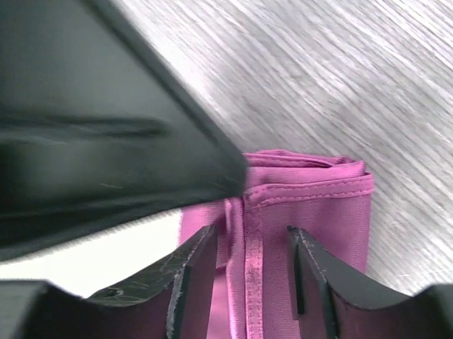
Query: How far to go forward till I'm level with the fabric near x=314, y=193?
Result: 9 millimeters
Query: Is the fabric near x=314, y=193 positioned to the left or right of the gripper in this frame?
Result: right
